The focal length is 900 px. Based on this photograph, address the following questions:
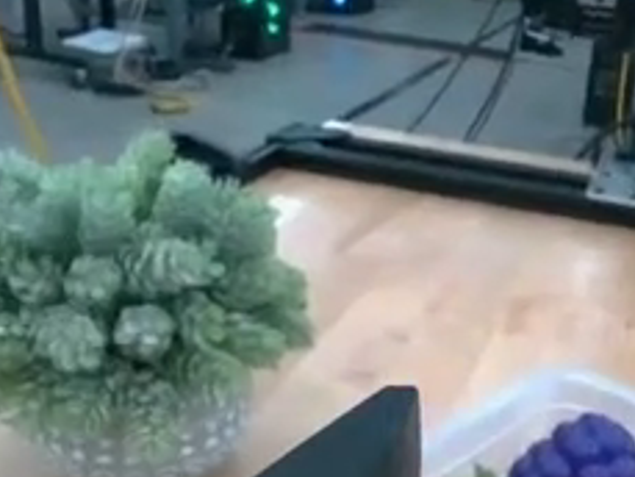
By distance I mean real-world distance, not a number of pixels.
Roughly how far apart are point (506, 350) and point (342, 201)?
27.3 cm

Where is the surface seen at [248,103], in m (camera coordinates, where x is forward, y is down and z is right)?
(4.315, -0.615, -0.291)

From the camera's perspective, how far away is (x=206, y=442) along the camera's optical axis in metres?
0.387

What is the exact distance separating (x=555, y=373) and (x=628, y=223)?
383 mm

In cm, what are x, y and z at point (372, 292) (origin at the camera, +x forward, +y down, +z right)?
(60.8, 3.6, 3.9)

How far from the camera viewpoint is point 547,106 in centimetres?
374.3

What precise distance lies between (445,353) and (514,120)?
10.641 feet

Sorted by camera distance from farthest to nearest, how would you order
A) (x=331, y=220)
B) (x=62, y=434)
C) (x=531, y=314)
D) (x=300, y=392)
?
(x=331, y=220)
(x=531, y=314)
(x=300, y=392)
(x=62, y=434)

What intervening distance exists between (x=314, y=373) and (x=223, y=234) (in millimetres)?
159

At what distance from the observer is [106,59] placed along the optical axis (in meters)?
4.419

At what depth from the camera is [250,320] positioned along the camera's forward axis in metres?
0.377

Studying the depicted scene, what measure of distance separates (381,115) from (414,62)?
900mm

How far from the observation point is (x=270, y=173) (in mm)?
833

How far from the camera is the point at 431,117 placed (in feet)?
13.346

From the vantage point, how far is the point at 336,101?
4.448 metres

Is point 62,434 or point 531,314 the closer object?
point 62,434

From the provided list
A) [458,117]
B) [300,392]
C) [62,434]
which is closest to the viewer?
[62,434]

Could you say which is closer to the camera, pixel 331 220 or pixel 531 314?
pixel 531 314

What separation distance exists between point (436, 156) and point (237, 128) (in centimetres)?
317.1

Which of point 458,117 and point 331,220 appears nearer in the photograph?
point 331,220

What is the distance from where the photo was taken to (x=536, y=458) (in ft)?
1.201

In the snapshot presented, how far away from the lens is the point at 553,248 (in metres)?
0.688

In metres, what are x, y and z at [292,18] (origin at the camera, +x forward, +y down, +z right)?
(5.258, -1.240, -0.112)
